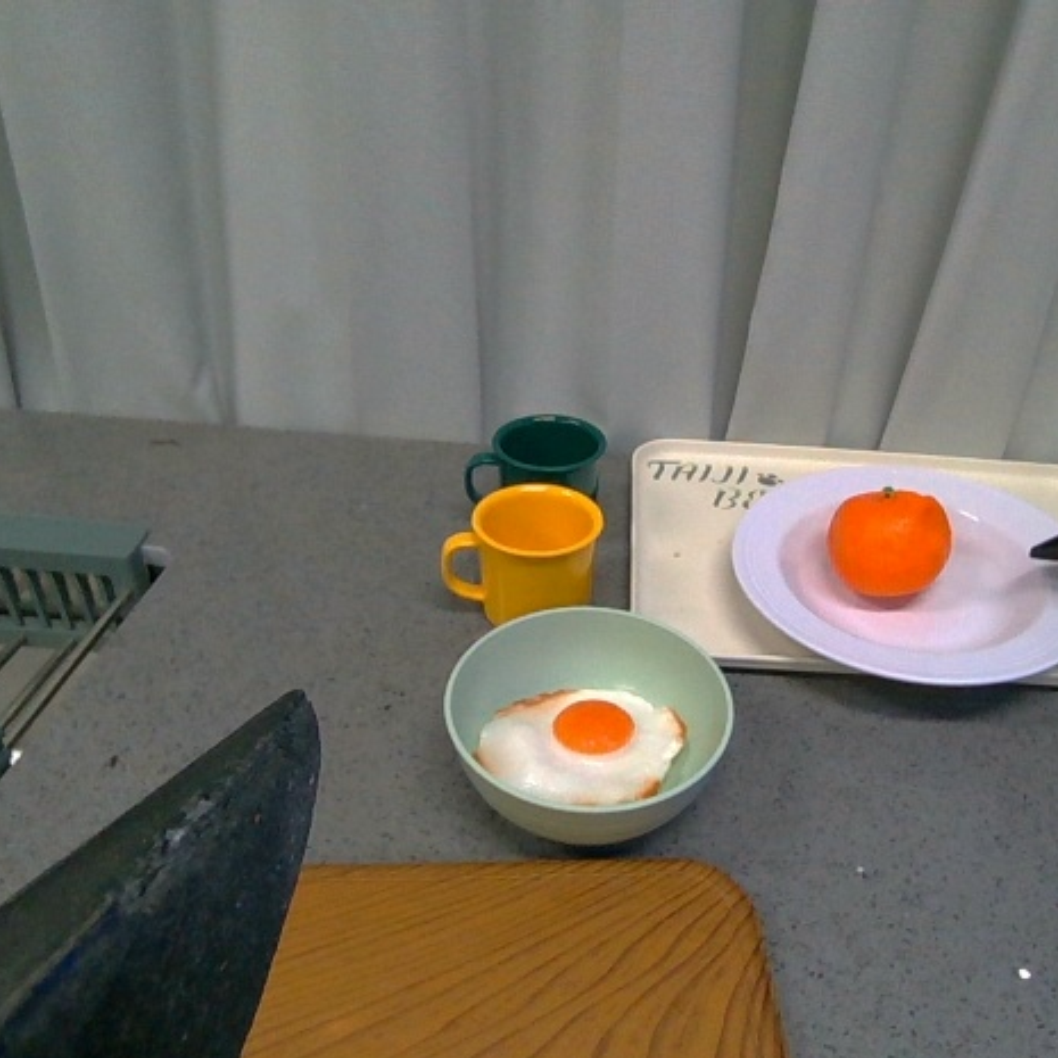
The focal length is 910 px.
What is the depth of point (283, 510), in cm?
66.0
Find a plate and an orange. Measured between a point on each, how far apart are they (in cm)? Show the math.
Plate: at (1004, 615), depth ≈ 58.1 cm
Orange: at (888, 540), depth ≈ 54.9 cm
Difference in the image plane ≈ 9.7 cm
Depth difference = 58.1 - 54.9 = 3.2 cm
Total distance = √(difference in the image plane² + depth difference²) = √(9.7² + 3.2²) = 10.2 cm
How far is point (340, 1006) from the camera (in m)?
0.34
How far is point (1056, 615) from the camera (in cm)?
54.6
